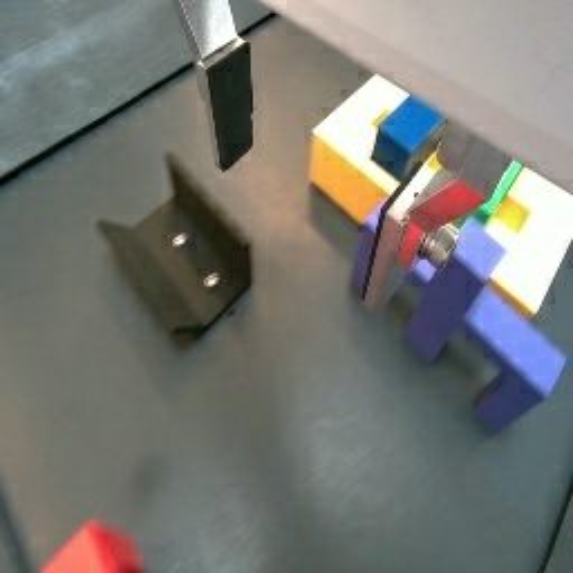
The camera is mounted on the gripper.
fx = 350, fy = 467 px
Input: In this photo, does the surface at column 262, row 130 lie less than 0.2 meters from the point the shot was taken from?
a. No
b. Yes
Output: a
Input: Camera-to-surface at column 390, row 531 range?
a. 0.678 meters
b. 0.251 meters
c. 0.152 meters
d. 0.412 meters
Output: b
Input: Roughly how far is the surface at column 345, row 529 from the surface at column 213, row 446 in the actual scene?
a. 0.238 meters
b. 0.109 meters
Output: b
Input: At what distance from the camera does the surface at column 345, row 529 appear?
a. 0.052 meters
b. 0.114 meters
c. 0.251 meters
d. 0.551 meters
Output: c
